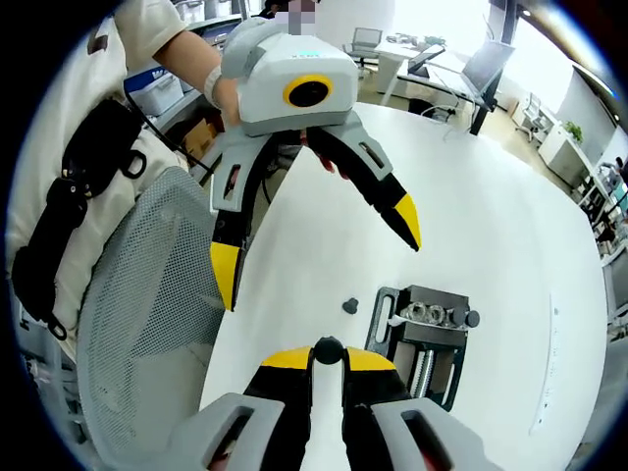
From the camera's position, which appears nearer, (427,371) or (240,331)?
(427,371)

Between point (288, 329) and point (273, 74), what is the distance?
9.73 inches

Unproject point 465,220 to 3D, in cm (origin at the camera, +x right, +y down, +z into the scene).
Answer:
(24.4, -4.8, 29.3)

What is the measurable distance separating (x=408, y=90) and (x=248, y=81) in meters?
2.45

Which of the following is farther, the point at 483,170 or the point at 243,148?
the point at 483,170

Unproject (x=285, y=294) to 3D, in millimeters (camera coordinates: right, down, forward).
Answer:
(-48, 59, 256)

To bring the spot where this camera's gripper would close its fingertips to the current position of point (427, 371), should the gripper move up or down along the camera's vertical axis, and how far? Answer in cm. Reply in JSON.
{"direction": "down", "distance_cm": 6.7}

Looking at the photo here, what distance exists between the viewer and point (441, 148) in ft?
1.25

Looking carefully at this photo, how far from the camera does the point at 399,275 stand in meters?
0.26

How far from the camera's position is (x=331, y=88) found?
9.6cm

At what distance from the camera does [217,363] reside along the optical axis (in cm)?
21.7

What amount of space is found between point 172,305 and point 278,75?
293mm

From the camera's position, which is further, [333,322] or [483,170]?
[483,170]

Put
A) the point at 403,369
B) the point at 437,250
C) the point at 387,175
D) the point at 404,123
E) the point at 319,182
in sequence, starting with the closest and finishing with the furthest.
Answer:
the point at 387,175 < the point at 403,369 < the point at 437,250 < the point at 319,182 < the point at 404,123

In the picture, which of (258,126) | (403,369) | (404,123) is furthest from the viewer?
(404,123)

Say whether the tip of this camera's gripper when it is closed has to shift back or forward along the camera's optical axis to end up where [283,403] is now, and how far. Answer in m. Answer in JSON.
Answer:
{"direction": "back", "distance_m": 0.073}

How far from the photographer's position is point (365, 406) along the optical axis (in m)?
0.05

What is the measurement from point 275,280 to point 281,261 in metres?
0.03

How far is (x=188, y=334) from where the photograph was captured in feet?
0.82

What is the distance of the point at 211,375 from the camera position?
0.686ft

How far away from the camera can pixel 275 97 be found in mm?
93

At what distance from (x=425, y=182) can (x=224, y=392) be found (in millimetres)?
457

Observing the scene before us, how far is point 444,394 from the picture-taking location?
0.17 m

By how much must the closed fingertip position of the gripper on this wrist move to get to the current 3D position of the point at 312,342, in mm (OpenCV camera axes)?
(-16, 50, 103)

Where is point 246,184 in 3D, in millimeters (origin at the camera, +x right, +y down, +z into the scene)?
(-51, -43, 129)

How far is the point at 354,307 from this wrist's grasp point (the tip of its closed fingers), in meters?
0.11

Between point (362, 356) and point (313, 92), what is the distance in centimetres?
14.7
